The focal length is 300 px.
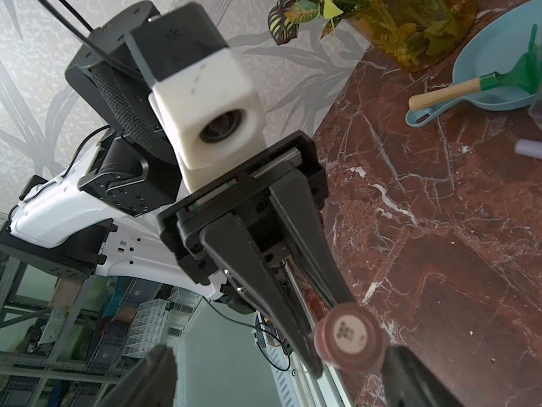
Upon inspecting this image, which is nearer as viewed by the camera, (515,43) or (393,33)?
(515,43)

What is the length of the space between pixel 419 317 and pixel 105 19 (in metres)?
0.74

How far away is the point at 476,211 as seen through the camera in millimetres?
364

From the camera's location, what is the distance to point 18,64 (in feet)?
1.95

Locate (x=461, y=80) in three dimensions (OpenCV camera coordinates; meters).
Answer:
(0.278, -0.168, 0.422)

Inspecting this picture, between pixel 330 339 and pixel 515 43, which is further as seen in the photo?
pixel 515 43

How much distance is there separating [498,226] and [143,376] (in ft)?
1.28

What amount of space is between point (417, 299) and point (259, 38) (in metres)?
0.60

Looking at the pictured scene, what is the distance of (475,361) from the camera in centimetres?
31.9

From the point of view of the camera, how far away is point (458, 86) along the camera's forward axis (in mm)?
397

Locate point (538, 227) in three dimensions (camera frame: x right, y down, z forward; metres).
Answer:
(0.279, 0.023, 0.308)

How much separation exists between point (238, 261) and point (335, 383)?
15.48 inches

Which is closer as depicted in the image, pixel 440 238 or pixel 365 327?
pixel 365 327

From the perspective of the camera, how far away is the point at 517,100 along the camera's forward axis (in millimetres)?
342

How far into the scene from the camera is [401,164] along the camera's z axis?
486 millimetres

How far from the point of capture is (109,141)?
0.28 meters

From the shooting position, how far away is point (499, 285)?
321 millimetres
